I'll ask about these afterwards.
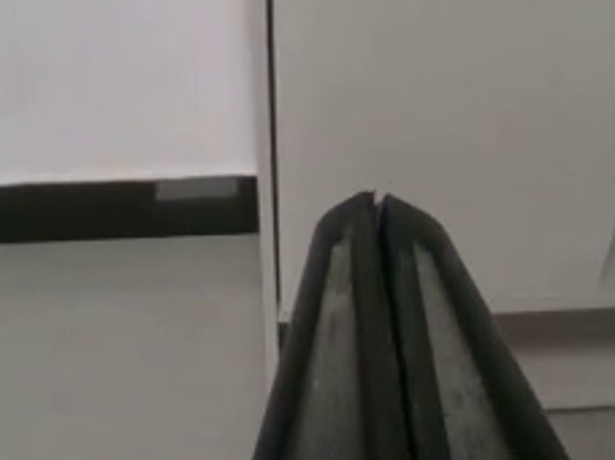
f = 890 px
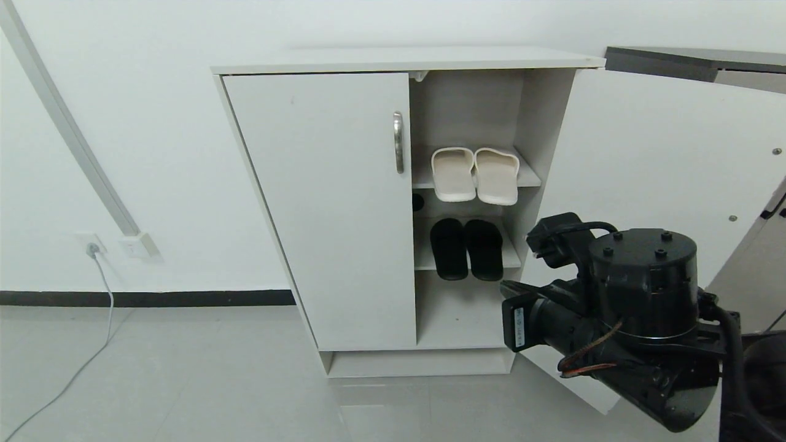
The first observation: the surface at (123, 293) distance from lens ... 0.895 m
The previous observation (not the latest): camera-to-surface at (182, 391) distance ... 0.808 m
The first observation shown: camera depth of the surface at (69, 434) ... 0.773 m
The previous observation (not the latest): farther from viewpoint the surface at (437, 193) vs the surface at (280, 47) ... The surface at (437, 193)
